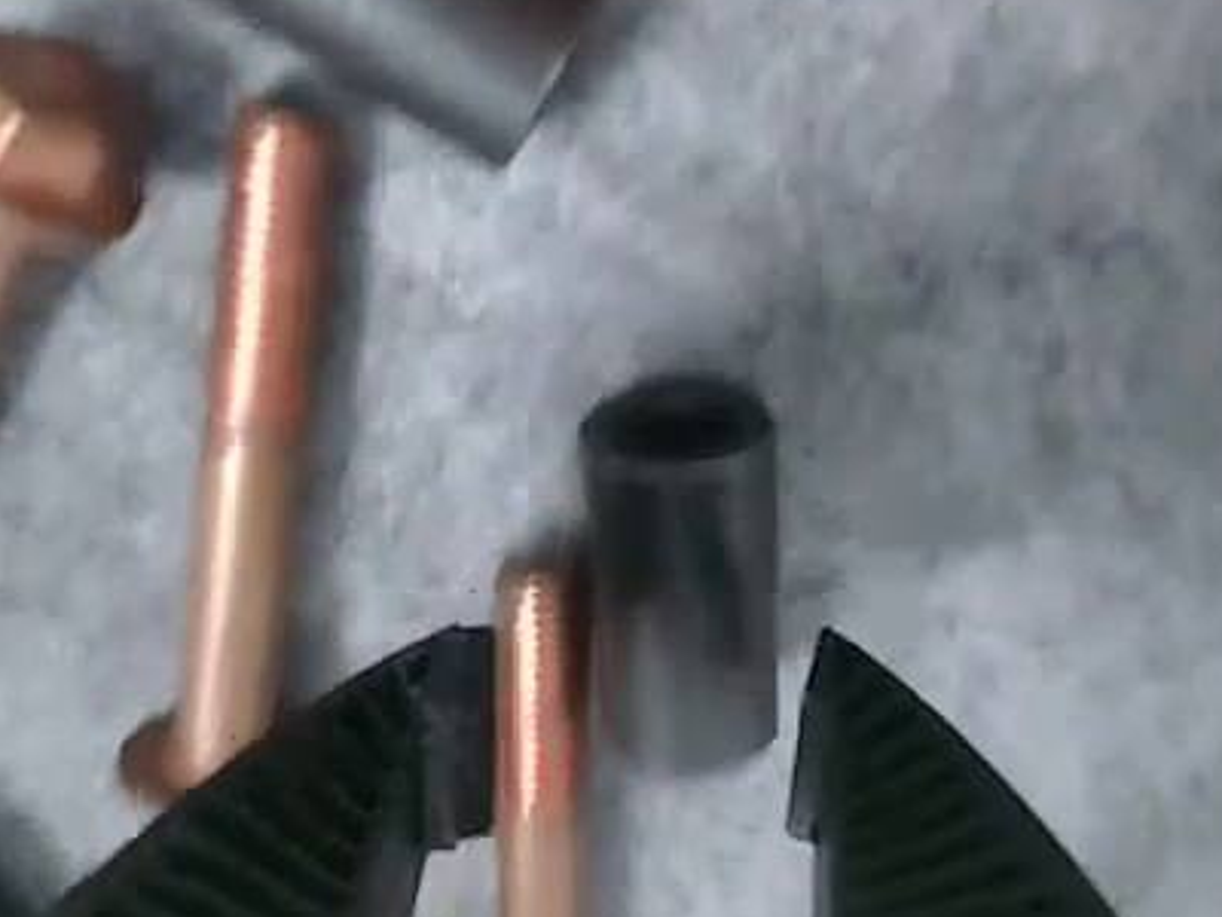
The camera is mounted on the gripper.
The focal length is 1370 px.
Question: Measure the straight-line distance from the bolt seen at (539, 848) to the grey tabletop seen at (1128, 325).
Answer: 8.0 centimetres

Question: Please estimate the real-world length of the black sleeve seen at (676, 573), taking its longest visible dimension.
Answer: 3.8 centimetres

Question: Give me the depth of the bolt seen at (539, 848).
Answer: 14.7 centimetres

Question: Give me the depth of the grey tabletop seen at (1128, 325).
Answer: 13.1 centimetres

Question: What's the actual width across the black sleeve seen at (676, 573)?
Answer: 1.7 centimetres

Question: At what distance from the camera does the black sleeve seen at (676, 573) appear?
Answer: 12.4 centimetres

